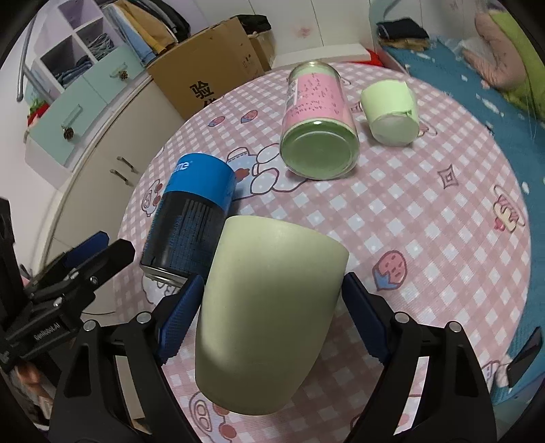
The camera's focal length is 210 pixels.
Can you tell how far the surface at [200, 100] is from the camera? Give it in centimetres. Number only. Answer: 90.5
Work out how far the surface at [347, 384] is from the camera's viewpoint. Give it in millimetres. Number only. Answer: 106
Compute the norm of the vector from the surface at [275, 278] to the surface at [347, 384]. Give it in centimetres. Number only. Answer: 10.6
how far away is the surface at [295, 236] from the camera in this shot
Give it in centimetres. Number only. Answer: 9.0
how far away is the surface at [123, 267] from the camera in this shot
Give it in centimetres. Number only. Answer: 11.2
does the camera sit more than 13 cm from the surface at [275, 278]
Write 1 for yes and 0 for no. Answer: 0
